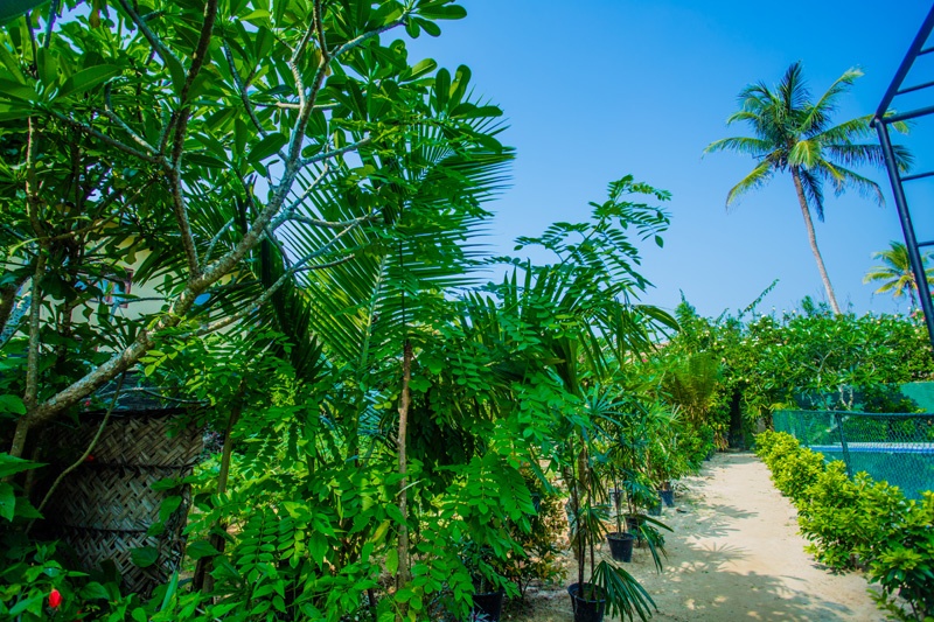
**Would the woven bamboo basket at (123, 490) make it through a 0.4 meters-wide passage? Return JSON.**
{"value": false}

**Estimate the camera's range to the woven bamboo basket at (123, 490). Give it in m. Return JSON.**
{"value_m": 2.47}

